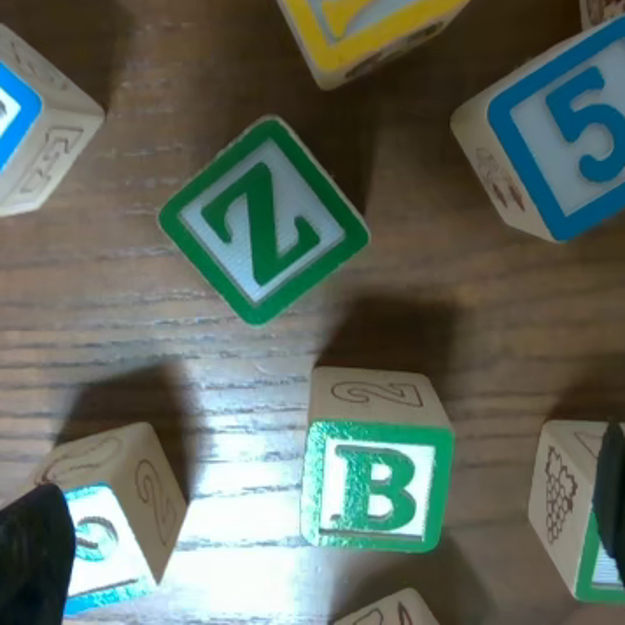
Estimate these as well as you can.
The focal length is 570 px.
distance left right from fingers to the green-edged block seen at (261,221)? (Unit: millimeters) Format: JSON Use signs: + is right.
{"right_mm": -10}
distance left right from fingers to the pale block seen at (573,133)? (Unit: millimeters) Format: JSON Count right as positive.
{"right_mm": 46}
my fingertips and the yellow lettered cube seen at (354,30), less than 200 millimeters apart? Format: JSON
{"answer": true}
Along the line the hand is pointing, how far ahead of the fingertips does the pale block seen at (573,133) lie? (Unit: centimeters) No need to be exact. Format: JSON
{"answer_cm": 3}
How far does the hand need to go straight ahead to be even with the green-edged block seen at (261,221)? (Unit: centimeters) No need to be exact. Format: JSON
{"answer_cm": 3}
